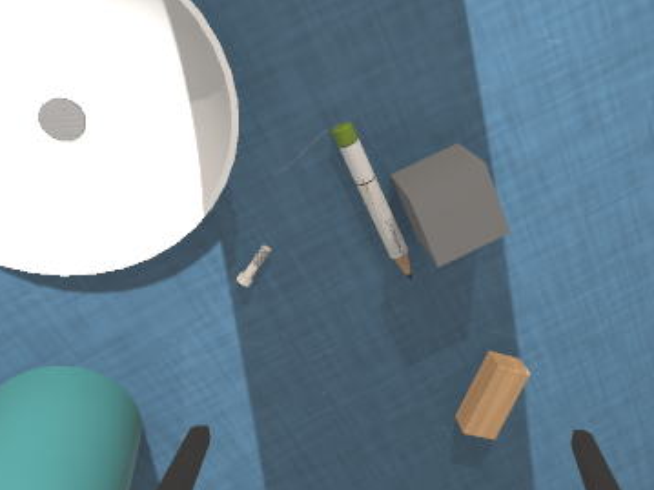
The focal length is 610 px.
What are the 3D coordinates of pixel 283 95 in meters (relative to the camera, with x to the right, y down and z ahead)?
(-0.020, -0.072, 0.295)

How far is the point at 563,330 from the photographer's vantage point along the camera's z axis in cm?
37.2

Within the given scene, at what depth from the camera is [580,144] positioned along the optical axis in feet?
1.06

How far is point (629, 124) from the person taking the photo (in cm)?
32.3

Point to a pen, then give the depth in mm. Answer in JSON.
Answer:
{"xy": [372, 193], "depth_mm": 309}

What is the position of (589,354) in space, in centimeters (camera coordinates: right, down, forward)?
(17.0, 7.1, 38.2)

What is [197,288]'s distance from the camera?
328mm

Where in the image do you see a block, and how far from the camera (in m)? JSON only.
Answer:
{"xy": [450, 203], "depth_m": 0.284}

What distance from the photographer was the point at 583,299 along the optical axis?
0.36m

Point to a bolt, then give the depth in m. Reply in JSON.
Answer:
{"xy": [252, 266], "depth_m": 0.321}

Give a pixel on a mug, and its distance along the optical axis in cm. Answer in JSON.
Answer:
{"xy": [8, 469], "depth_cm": 26.8}

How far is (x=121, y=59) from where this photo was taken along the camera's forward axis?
276 mm

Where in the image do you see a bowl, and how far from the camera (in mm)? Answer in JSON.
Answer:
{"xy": [15, 48], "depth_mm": 270}

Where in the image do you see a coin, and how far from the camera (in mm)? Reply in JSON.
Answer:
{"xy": [62, 119], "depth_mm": 281}

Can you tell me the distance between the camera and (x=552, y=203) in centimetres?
33.6

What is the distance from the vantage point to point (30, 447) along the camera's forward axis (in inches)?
11.02
